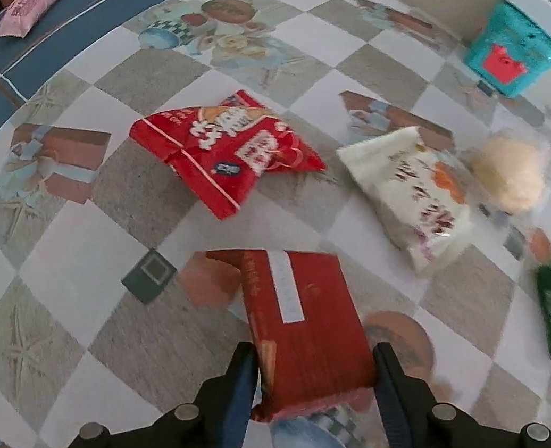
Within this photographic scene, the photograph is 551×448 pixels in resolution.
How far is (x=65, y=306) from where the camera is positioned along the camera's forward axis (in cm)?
14.3

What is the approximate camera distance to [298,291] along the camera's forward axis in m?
0.121

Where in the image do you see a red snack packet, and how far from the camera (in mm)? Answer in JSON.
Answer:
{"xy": [308, 328], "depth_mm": 110}

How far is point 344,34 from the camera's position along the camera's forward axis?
0.834 ft

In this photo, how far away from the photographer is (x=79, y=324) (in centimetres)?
14.1

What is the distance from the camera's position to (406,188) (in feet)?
0.572

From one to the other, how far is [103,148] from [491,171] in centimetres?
24.9

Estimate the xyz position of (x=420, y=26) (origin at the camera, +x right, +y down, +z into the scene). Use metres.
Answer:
(0.150, -0.225, 0.289)

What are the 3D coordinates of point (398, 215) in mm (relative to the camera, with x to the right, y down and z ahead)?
(66, -6, 169)

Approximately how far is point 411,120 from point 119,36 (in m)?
0.249

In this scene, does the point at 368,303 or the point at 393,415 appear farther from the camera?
the point at 368,303

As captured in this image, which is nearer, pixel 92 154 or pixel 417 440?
pixel 417 440

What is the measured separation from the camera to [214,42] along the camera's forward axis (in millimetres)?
228

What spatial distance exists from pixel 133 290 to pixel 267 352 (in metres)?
0.086

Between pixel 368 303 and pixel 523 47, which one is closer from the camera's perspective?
pixel 368 303

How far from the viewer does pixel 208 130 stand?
145mm

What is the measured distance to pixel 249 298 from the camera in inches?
4.61

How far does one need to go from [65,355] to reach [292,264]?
4.96 inches
